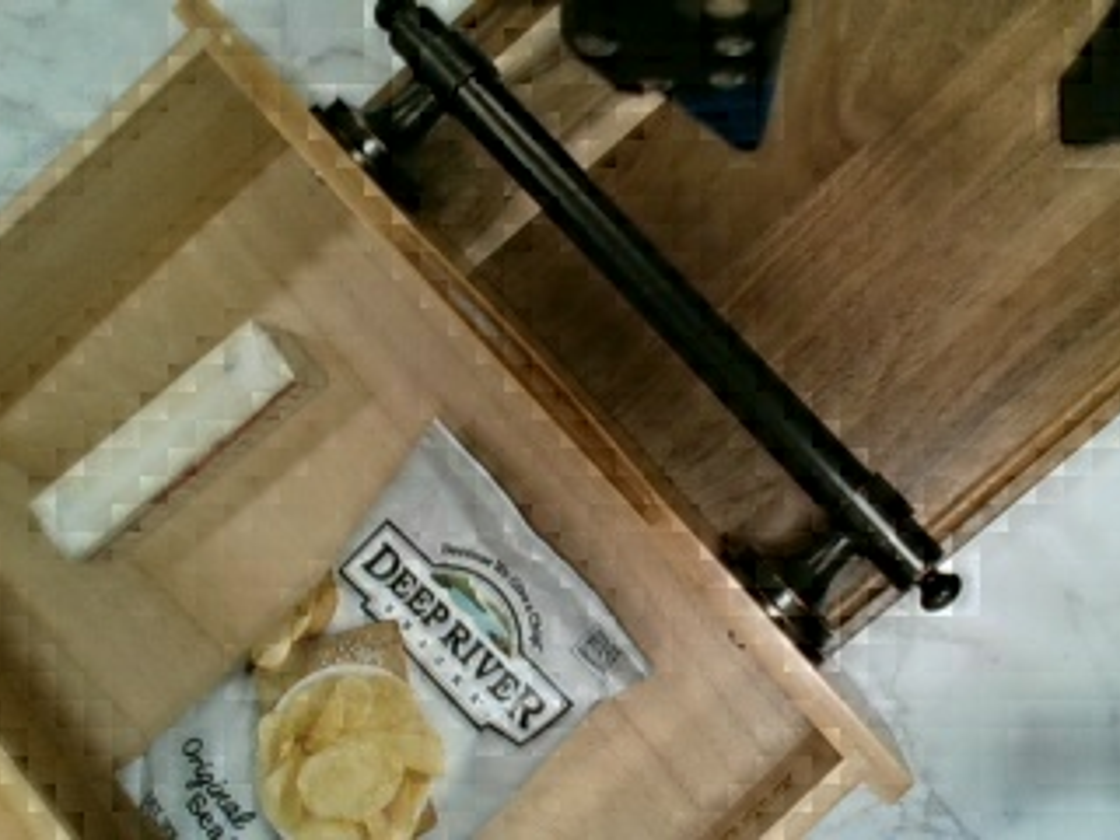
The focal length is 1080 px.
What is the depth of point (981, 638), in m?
0.44
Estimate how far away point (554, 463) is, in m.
0.43
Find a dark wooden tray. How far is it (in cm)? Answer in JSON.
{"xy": [995, 264], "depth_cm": 44.1}
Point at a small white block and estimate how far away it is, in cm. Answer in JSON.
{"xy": [162, 435], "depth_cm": 41.7}
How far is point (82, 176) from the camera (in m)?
0.39
